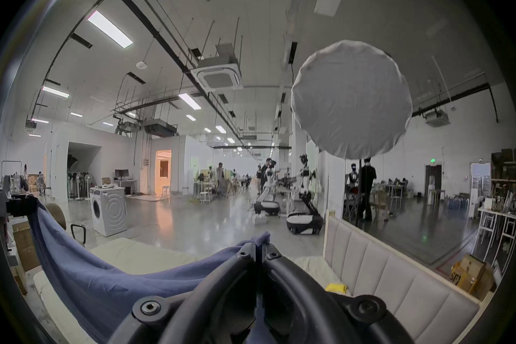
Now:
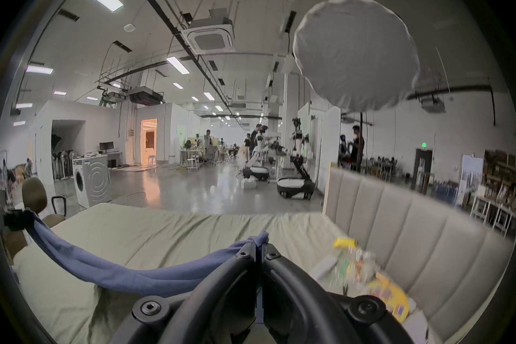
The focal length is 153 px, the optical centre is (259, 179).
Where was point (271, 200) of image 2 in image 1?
[281, 235]
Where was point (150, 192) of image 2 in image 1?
[164, 224]
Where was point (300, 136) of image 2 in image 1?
[307, 173]
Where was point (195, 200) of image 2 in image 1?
[208, 232]
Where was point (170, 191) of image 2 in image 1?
[184, 223]
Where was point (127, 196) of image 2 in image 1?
[143, 226]
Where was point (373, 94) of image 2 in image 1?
[367, 143]
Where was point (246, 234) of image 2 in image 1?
hidden
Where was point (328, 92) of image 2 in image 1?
[326, 144]
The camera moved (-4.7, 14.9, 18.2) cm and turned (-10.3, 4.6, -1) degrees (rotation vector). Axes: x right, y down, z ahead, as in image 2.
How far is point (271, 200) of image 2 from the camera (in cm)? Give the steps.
Same point in image 1: (281, 235)
Lens distortion: small
Without the rotation = (281, 235) rotated by (10.3, -4.6, 1) degrees = (267, 205)
Disparity in y = 205 − 200 = 5 px, too small to triangulate
Estimated depth ≈ 253.8 cm
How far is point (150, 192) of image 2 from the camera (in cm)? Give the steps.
Same point in image 1: (164, 224)
Lens distortion: too large to triangulate
Estimated depth ≈ 263.6 cm
